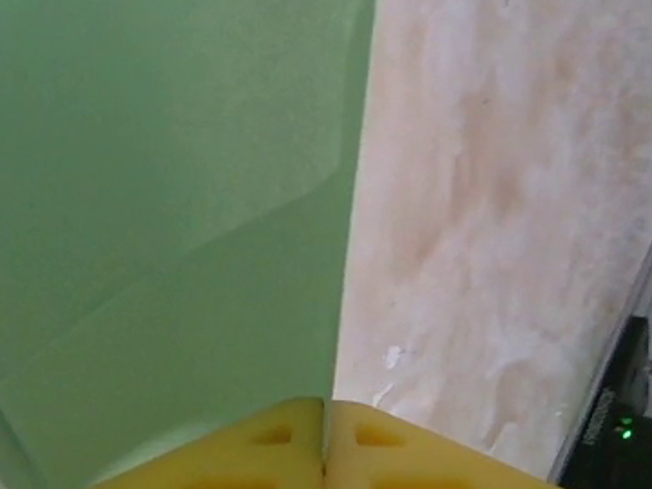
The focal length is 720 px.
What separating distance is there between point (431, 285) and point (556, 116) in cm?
11.7

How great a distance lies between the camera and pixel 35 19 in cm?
9.1

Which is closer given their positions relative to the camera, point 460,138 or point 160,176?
point 160,176

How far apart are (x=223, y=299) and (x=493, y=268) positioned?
13.6 centimetres

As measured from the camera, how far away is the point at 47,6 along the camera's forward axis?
0.092 metres

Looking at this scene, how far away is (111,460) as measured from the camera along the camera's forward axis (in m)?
0.114

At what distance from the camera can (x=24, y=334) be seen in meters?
0.098

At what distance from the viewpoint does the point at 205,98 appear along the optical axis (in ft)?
0.393

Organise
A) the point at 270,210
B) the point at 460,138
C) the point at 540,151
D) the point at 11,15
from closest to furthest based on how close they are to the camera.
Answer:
the point at 11,15 < the point at 270,210 < the point at 460,138 < the point at 540,151

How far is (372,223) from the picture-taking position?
173 mm

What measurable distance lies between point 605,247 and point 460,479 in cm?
32.9

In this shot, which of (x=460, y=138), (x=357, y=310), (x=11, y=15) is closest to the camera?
(x=11, y=15)

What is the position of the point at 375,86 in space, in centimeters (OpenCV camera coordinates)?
(1.2, -3.7, 16.6)

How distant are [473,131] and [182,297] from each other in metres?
0.124

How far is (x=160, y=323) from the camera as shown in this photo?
4.67 inches

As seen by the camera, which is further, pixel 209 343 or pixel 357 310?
pixel 357 310

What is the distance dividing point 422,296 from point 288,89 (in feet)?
0.278

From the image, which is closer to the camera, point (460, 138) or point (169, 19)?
point (169, 19)

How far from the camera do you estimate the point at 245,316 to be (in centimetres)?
13.6

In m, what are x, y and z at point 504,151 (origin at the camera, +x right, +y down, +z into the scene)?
(0.060, -0.032, 0.239)

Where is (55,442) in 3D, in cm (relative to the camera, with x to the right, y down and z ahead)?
(-3.9, 2.9, 10.5)

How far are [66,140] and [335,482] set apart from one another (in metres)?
0.059

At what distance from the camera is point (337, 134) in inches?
6.07
